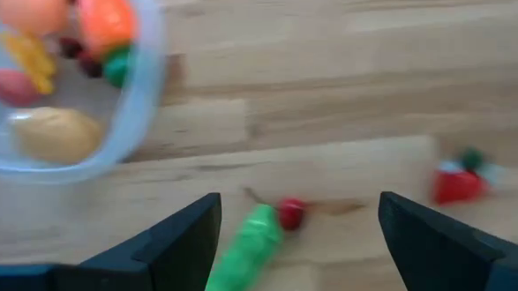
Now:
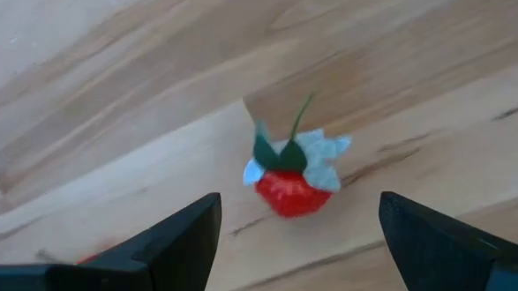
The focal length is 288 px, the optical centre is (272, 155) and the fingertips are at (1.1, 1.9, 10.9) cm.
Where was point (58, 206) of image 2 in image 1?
[283, 159]
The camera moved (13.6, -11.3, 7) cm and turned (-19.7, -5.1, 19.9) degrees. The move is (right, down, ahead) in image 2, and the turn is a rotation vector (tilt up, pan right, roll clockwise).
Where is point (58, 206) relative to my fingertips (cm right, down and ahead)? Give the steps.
In image 1: (283, 159)
Lens distortion: small
Corrected for the turn = (283, 159) rotated by (19.7, 5.1, -19.9) degrees = (293, 49)
Parallax in x = 293 − 58 = 235 px
Pixels from centre = 293 − 272 = 21 px
Depth = (focal length × move right − pixels from centre × move ahead) ÷ parallax = (288 × 13.6 − 21 × 7) ÷ 235 = (3916.8 − 147) ÷ 235 = 3769.8 ÷ 235 = 16.0 cm
Right of the camera ≈ -12.1 cm
Down from the camera ≈ 2.9 cm
From the fingertips = (right, down, depth) − fingertips = (-12.1, 2.9, 16.0) − (1.1, 1.9, 10.9) = (-13.2, 1.0, 5.1) cm
Would the fingertips close on that exact spot? no
